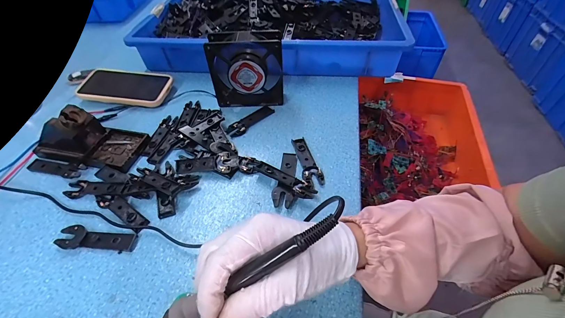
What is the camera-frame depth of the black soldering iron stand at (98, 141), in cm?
40.2
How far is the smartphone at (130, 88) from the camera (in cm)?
51.3
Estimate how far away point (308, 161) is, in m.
0.39
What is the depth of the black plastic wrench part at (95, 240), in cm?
32.3
